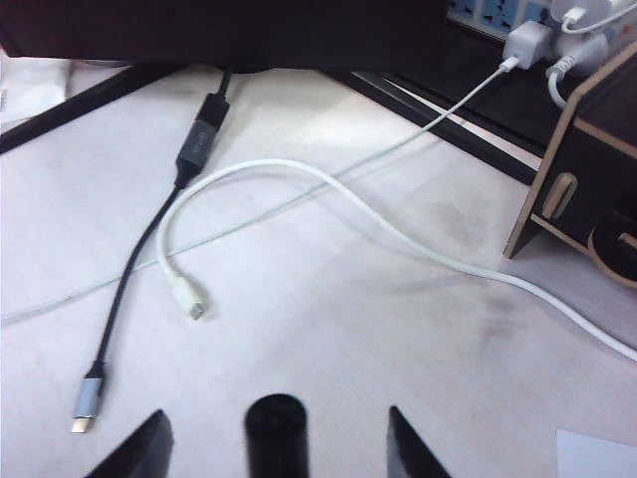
Of pixel [577, 84] and pixel [597, 347], the more remote from the camera is pixel [577, 84].
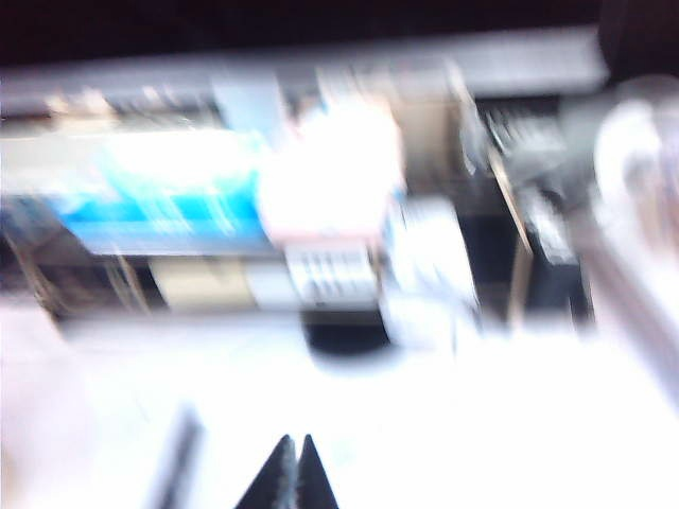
Of pixel [584, 154] and pixel [609, 456], the more remote from the camera is pixel [584, 154].
